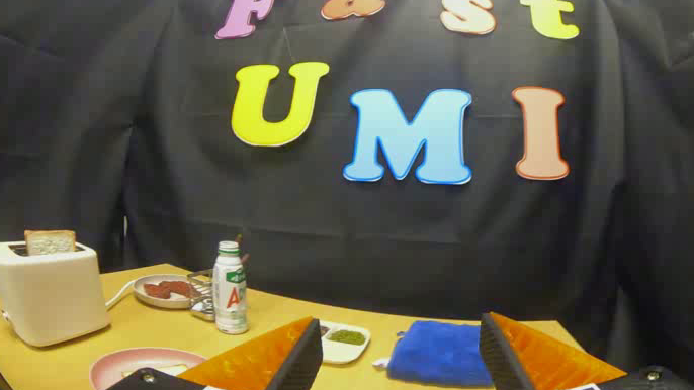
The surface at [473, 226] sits 81.8 centimetres from the camera.
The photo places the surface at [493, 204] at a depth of 81.2 centimetres.
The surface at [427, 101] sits 87.9 centimetres from the camera.
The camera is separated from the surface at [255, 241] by 95.1 centimetres.
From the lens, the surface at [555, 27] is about 79.0 centimetres away.
